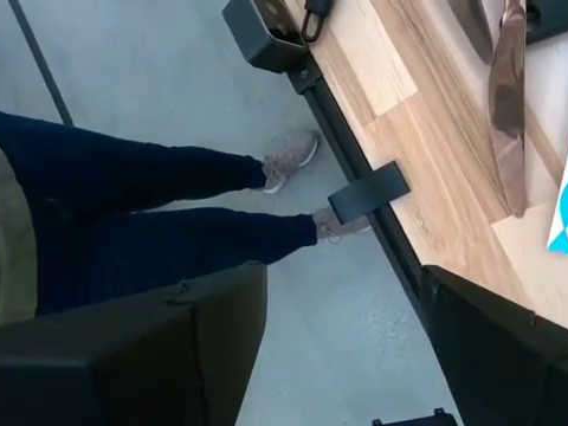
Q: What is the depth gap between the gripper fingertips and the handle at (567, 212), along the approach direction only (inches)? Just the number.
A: 4.3
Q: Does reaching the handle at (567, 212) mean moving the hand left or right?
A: right
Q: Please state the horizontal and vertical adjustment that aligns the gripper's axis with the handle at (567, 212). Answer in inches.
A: right: 5.4 and down: 0.8
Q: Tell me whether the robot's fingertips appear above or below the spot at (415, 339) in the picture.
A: above
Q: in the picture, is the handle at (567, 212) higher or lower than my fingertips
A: higher
